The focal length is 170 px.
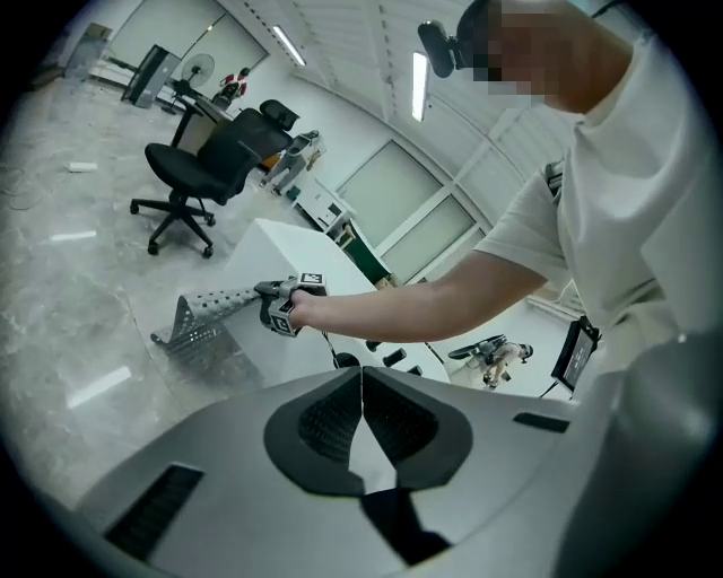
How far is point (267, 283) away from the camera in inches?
15.58

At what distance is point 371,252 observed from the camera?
287.3 cm

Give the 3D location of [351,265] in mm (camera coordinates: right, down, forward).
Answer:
(-63, -150, 1205)

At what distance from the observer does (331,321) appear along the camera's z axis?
12.05 inches

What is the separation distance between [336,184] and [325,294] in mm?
3884

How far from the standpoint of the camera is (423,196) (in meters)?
3.223

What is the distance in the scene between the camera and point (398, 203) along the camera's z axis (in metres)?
3.347

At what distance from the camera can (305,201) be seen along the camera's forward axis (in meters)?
3.129

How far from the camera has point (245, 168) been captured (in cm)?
70.9

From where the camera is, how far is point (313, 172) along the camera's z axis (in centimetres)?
347.7

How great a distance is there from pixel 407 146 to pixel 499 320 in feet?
14.466

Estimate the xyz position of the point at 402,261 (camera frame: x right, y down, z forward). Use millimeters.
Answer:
(908, -556, 3622)

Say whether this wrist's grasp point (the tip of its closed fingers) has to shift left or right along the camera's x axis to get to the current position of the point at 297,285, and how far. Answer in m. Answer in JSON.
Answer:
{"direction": "left", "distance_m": 0.148}

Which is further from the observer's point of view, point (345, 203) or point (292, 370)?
point (345, 203)

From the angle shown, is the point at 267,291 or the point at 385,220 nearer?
the point at 267,291

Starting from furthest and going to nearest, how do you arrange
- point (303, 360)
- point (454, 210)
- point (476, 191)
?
point (454, 210), point (476, 191), point (303, 360)

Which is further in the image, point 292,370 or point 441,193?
point 441,193

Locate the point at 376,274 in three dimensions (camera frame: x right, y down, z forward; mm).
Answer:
(279, -212, 2974)

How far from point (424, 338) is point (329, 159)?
4405mm

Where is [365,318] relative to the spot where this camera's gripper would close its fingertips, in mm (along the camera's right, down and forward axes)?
(0, 0, 173)

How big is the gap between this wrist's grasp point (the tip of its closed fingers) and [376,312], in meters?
0.169

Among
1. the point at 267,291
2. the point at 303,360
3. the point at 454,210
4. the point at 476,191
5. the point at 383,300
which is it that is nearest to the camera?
the point at 383,300

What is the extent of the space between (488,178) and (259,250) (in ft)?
11.419

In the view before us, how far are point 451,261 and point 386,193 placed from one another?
200.1 centimetres

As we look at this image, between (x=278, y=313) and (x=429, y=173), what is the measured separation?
13.265 ft

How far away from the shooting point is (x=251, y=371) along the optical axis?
2.306 ft

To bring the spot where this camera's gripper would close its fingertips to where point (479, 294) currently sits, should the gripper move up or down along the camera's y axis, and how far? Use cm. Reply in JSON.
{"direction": "up", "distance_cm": 4.3}
